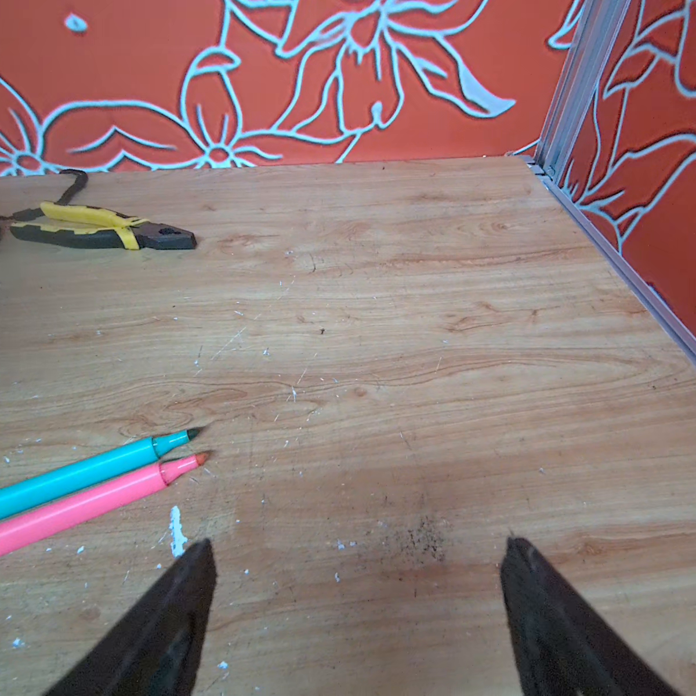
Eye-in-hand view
The Euclidean distance from the gripper fingertips to the green pen is 21.0 cm.
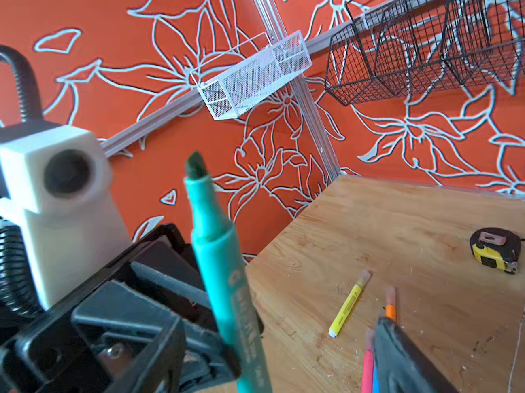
The Euclidean distance from the gripper fingertips to the pink pen is 38.0 cm.
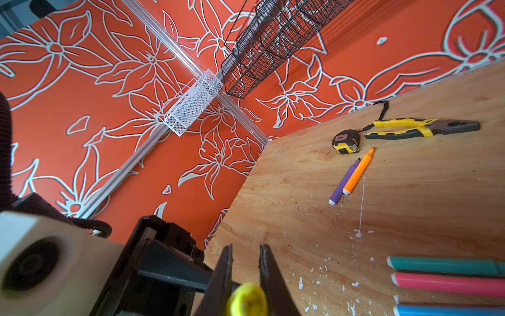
The Euclidean distance from the gripper fingertips to the orange pen at (358, 171) is 38.6 cm.
